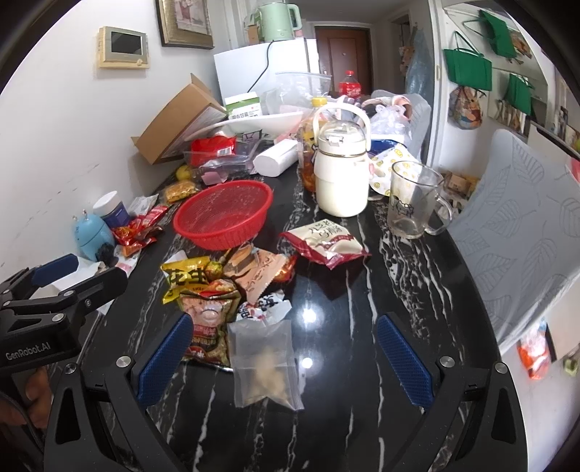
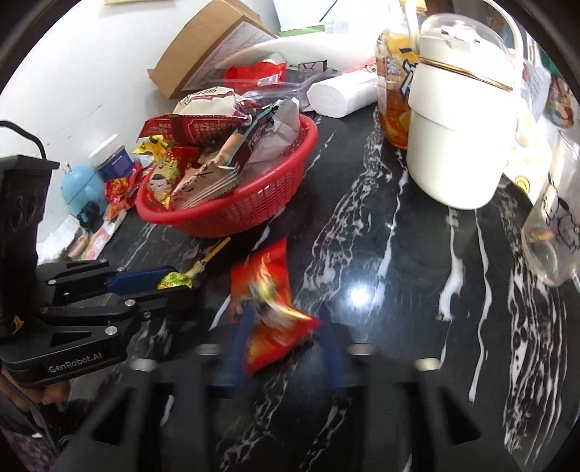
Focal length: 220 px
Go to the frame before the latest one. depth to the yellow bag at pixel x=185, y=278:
0.275 metres
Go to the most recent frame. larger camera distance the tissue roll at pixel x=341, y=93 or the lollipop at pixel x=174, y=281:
the tissue roll
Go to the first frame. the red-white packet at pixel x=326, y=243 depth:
0.295 metres
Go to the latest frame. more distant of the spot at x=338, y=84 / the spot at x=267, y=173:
the spot at x=338, y=84
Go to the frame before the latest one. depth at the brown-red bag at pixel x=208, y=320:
0.216 metres
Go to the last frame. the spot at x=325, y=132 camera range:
0.282 metres
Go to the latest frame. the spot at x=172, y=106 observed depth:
0.440 metres
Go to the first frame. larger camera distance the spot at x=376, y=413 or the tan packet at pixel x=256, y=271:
the tan packet at pixel x=256, y=271
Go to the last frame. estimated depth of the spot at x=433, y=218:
0.157 metres
